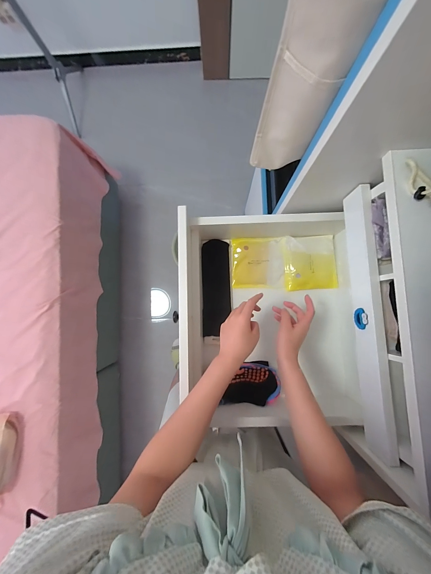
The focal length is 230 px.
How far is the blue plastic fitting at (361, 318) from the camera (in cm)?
42.3
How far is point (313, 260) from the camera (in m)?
0.598
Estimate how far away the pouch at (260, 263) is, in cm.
62.0
